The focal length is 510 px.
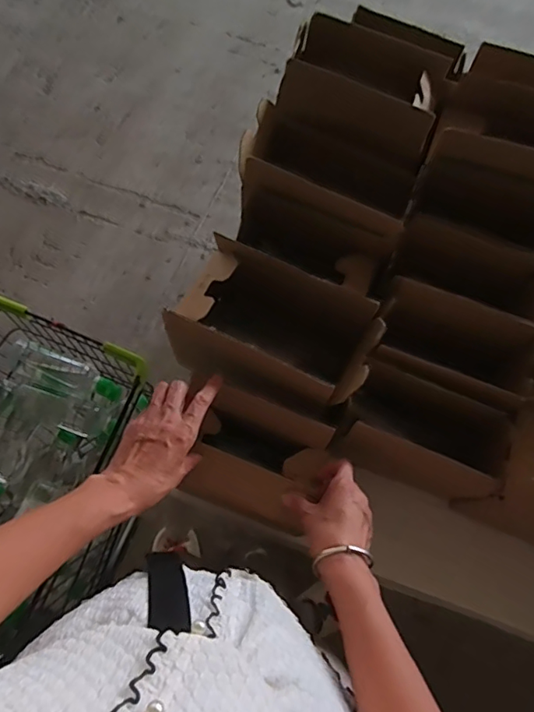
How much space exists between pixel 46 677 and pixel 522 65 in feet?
3.28

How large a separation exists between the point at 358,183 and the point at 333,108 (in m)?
0.10

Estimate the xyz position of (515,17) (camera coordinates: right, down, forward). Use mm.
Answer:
(1071, -1456, 2201)

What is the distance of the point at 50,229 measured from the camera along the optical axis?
1.72m

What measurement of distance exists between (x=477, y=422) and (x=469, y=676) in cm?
111.3

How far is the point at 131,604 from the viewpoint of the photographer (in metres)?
0.39

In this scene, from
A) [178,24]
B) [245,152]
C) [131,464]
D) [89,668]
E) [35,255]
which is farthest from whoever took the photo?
[178,24]

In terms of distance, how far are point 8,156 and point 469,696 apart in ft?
7.38

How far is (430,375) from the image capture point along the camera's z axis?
63.8cm

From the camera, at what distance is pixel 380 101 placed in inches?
26.81

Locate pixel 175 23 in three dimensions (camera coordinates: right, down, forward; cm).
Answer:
(-35.3, -128.1, 197.1)

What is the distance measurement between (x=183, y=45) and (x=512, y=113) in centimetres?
155.3

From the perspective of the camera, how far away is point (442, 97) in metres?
0.79

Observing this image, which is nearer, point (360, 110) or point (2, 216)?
point (360, 110)

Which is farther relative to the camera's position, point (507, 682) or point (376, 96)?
point (507, 682)

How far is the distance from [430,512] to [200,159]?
1454 millimetres

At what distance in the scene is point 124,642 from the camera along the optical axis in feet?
1.06

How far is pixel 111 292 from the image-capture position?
5.449 ft

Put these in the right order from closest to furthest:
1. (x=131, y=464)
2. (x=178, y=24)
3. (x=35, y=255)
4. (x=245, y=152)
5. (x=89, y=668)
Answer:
(x=89, y=668)
(x=131, y=464)
(x=245, y=152)
(x=35, y=255)
(x=178, y=24)

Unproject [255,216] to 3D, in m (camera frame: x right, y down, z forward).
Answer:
(-0.016, -0.193, 0.712)

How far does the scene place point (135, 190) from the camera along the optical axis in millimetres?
1758

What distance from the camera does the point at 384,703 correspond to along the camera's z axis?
403mm

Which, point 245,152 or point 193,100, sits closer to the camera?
point 245,152
